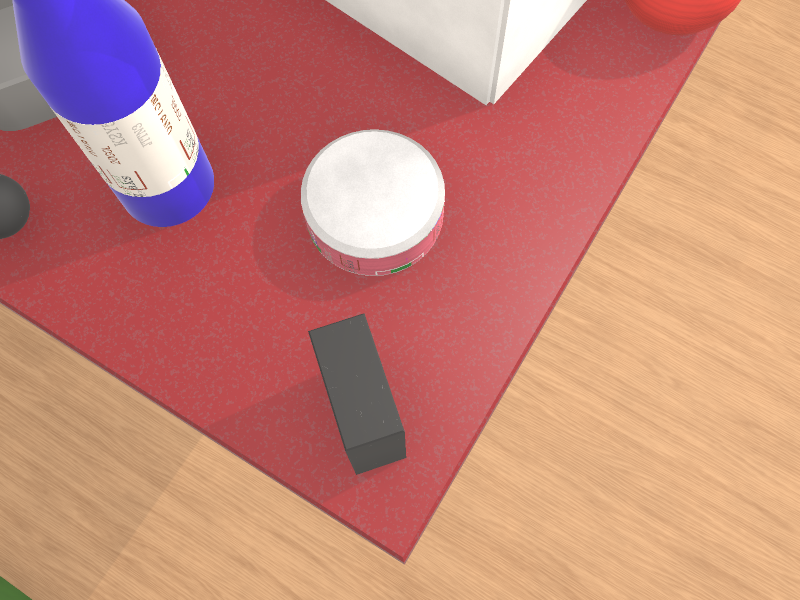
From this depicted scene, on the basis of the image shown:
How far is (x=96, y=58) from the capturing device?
36.1 centimetres

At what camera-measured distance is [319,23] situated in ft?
1.815

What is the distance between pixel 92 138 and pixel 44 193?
0.419ft

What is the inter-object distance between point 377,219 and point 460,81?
12.8 cm

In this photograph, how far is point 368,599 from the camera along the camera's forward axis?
1.064m

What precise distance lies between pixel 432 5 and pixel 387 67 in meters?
0.068

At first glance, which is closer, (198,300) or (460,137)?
(198,300)

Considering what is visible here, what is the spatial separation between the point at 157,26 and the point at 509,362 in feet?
1.099

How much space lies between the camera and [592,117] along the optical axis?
1.716ft

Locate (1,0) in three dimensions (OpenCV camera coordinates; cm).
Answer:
(-27.4, -20.6, 55.2)

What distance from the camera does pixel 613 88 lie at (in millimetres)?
531

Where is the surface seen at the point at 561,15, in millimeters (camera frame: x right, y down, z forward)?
(107, -188, 530)

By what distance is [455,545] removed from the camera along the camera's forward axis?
1086 millimetres

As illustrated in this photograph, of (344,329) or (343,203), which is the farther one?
(343,203)

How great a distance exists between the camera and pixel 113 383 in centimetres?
117.4

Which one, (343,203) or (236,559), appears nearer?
(343,203)

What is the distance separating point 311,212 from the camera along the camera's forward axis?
46.3 cm
